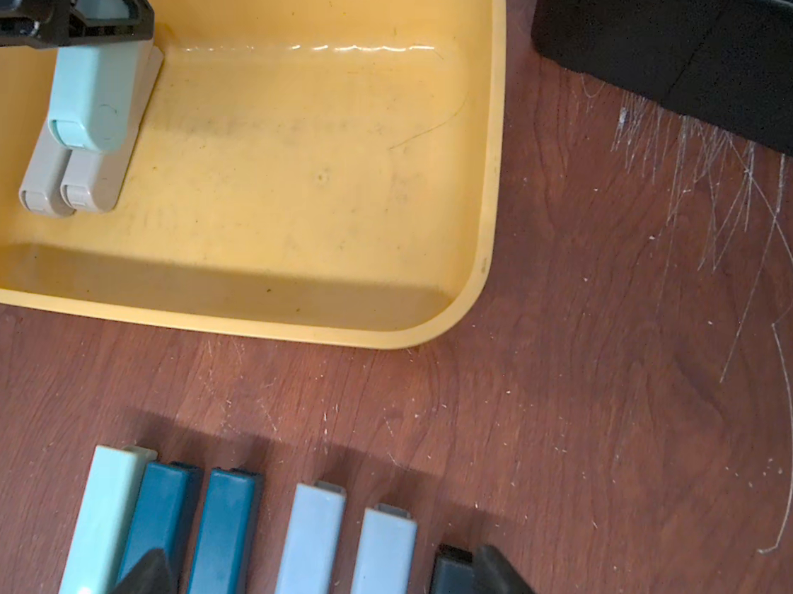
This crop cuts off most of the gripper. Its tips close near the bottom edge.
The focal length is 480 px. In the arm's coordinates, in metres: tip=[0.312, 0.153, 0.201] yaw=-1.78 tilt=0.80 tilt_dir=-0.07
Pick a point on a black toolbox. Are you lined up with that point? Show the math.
Black toolbox: pixel (770, 36)
Spot straight below the gripper: (376, 520)
Gap right in the picture ≈ 0.205 m
Gap up in the picture ≈ 0.214 m
Picture right, in the arm's axes = (cos(yaw), sin(yaw)) = (cos(-1.78), sin(-1.78)) = (-0.208, -0.978)
Picture up, in the arm's axes = (-sin(yaw), cos(yaw)) = (0.978, -0.208)
Move = gap right · picture right + gap up · picture up = 0.205 · (-0.208, -0.978) + 0.214 · (0.978, -0.208) = (0.167, -0.245) m
Target = tip + move = (0.312, 0.153) + (0.167, -0.245) = (0.479, -0.092) m
Length of the move = √(0.167² + (-0.245)²) = 0.297 m
Lined up (within 0.02 m)? 0.297 ≥ 0.02, so no
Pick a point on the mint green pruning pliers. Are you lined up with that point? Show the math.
Mint green pruning pliers: pixel (95, 88)
Spot straight below the gripper: (376, 520)
Gap right in the picture ≈ -0.134 m
Gap up in the picture ≈ 0.195 m
Picture right, in the arm's axes = (cos(yaw), sin(yaw)) = (cos(-1.78), sin(-1.78)) = (-0.208, -0.978)
Picture up, in the arm's axes = (-sin(yaw), cos(yaw)) = (0.978, -0.208)
Move = gap right · picture right + gap up · picture up = -0.134 · (-0.208, -0.978) + 0.195 · (0.978, -0.208) = (0.219, 0.090) m
Target = tip + move = (0.312, 0.153) + (0.219, 0.090) = (0.531, 0.243) m
Length of the move = √(0.219² + 0.090²) = 0.237 m
Lined up (within 0.02 m)? 0.237 ≥ 0.02, so no
